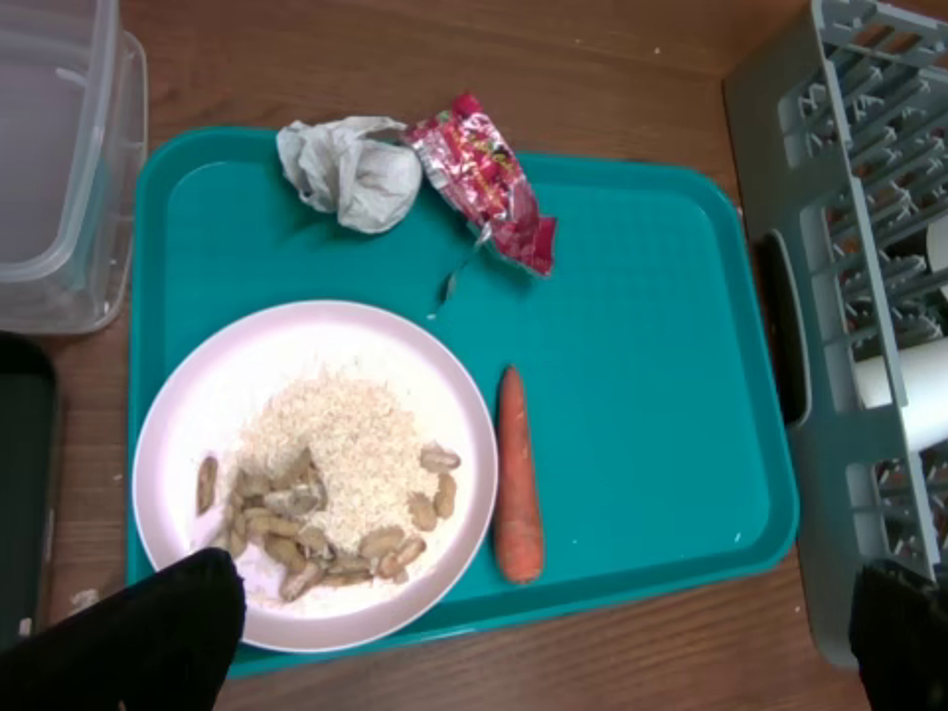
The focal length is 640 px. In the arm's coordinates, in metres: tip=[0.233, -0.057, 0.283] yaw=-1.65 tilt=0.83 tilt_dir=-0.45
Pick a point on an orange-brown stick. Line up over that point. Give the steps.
Orange-brown stick: at (518, 522)
Going straight down, the gripper lands at: (352, 560)
Error right in the image: about 0.091 m
Error up in the image: about 0.022 m
Image right, in the arm's axes = (cos(yaw), sin(yaw)) = (cos(-1.65), sin(-1.65)) = (-0.079, -0.997)
Image up, in the arm's axes = (-sin(yaw), cos(yaw)) = (0.997, -0.079)
Move = error right * image right + error up * image up = 0.091 * (-0.079, -0.997) + 0.022 * (0.997, -0.079) = (0.015, -0.092) m
New position = tip + move = (0.233, -0.057) + (0.015, -0.092) = (0.248, -0.149) m
Distance to move = sqrt(0.015^2 + (-0.092)^2) = 0.093 m
Lined up to begin with (within 0.02 m)? 0.093 >= 0.02, so no
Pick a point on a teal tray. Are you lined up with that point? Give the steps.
Teal tray: at (629, 334)
Going straight down, the gripper lands at: (352, 560)
Error right in the image: about 0.178 m
Error up in the image: about 0.156 m
Image right, in the arm's axes = (cos(yaw), sin(yaw)) = (cos(-1.65), sin(-1.65)) = (-0.079, -0.997)
Image up, in the arm's axes = (-sin(yaw), cos(yaw)) = (0.997, -0.079)
Move = error right * image right + error up * image up = 0.178 * (-0.079, -0.997) + 0.156 * (0.997, -0.079) = (0.141, -0.190) m
New position = tip + move = (0.233, -0.057) + (0.141, -0.190) = (0.374, -0.247) m
Distance to move = sqrt(0.141^2 + (-0.190)^2) = 0.237 m
Lined up (within 0.02 m)? 0.237 >= 0.02, so no
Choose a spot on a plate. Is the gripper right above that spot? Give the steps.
Plate: at (307, 336)
Going straight down, the gripper lands at: (352, 560)
Error right in the image: about -0.037 m
Error up in the image: about 0.121 m
Image right, in the arm's axes = (cos(yaw), sin(yaw)) = (cos(-1.65), sin(-1.65)) = (-0.079, -0.997)
Image up, in the arm's axes = (-sin(yaw), cos(yaw)) = (0.997, -0.079)
Move = error right * image right + error up * image up = -0.037 * (-0.079, -0.997) + 0.121 * (0.997, -0.079) = (0.124, 0.027) m
New position = tip + move = (0.233, -0.057) + (0.124, 0.027) = (0.357, -0.030) m
Distance to move = sqrt(0.124^2 + 0.027^2) = 0.127 m
Lined up (within 0.02 m)? 0.127 >= 0.02, so no
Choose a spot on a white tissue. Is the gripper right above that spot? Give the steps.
White tissue: at (352, 174)
Going straight down, the gripper lands at: (352, 560)
Error right in the image: about -0.023 m
Error up in the image: about 0.206 m
Image right, in the arm's axes = (cos(yaw), sin(yaw)) = (cos(-1.65), sin(-1.65)) = (-0.079, -0.997)
Image up, in the arm's axes = (-sin(yaw), cos(yaw)) = (0.997, -0.079)
Move = error right * image right + error up * image up = -0.023 * (-0.079, -0.997) + 0.206 * (0.997, -0.079) = (0.207, 0.007) m
New position = tip + move = (0.233, -0.057) + (0.207, 0.007) = (0.440, -0.050) m
Distance to move = sqrt(0.207^2 + 0.007^2) = 0.207 m
Lined up (within 0.02 m)? 0.207 >= 0.02, so no
